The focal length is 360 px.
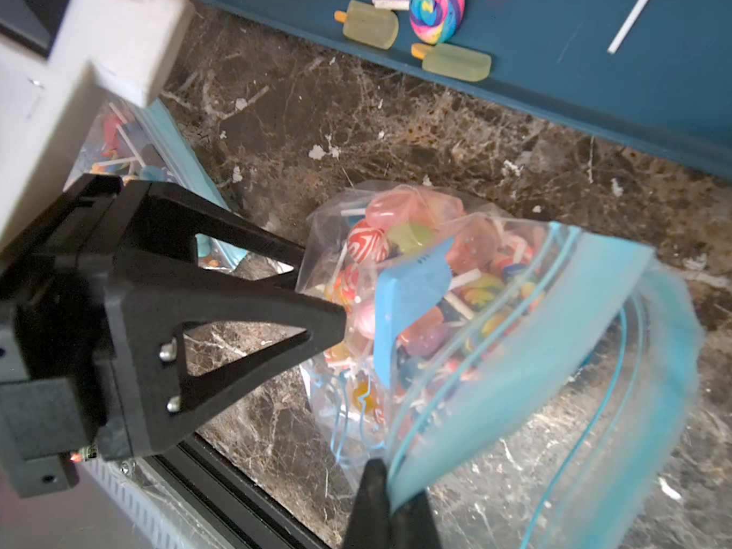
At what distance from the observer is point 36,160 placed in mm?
102

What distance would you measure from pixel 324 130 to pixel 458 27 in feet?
0.265

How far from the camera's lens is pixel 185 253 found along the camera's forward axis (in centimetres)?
16.5

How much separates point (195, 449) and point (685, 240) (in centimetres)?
33.0

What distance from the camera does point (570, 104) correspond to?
0.439 ft

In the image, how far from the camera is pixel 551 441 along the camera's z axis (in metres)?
0.158

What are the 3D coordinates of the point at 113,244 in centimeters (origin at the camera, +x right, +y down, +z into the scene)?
(-7.8, -0.9, 11.8)

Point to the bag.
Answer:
[435, 298]

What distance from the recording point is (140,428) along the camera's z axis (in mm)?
119

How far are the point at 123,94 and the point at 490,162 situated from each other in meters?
0.132

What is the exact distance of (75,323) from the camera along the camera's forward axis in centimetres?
11.3

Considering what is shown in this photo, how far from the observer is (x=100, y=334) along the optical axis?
11.4 cm

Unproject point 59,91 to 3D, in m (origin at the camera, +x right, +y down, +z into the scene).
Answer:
(-0.077, -0.043, 0.096)

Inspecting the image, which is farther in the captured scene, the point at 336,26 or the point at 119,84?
the point at 336,26

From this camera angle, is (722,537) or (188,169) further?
(188,169)

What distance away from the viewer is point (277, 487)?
0.254m

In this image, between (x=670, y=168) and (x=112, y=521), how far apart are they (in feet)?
1.652

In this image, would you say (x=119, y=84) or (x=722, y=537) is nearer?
(x=119, y=84)
